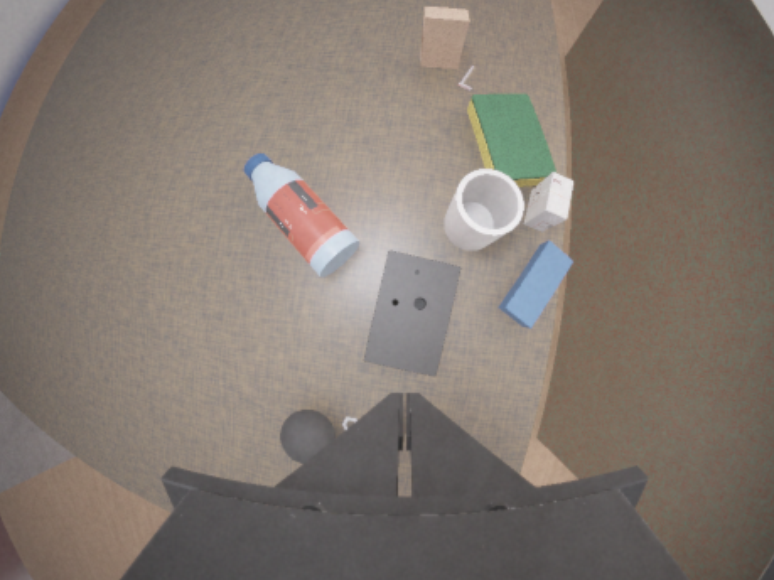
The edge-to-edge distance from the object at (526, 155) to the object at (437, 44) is 0.066 metres.
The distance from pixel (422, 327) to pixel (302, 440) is 0.152 metres.
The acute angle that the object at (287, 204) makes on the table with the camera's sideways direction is 48 deg.
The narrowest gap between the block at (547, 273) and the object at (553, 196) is 0.014 metres.
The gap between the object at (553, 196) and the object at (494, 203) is 0.032 metres.
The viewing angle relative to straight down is 4 deg.
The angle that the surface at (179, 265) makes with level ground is 0 deg.
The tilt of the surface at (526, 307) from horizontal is 0 deg.
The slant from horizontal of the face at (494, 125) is 0 deg.
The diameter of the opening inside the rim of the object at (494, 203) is 0.048 metres.
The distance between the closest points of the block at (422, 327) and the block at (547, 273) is 0.052 metres.
